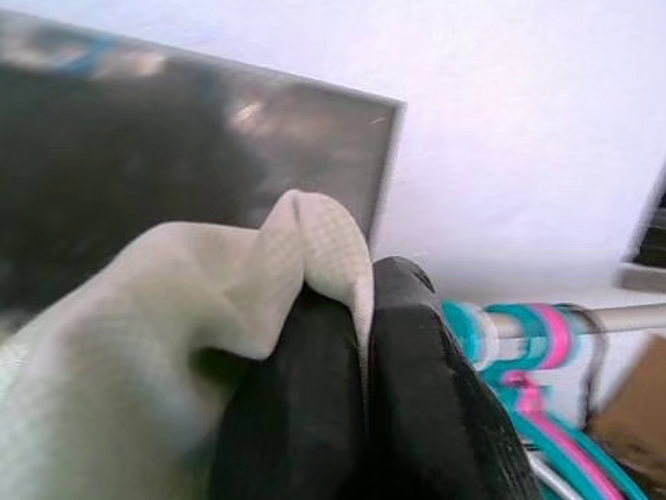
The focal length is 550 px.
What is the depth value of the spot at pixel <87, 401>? 5.6 cm
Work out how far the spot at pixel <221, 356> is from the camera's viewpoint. 6.4 cm
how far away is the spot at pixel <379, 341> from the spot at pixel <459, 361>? 1.0 cm
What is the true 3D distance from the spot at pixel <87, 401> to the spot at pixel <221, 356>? 1.5 cm
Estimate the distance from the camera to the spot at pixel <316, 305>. 7.1 cm
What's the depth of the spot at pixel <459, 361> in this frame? 6.6 cm
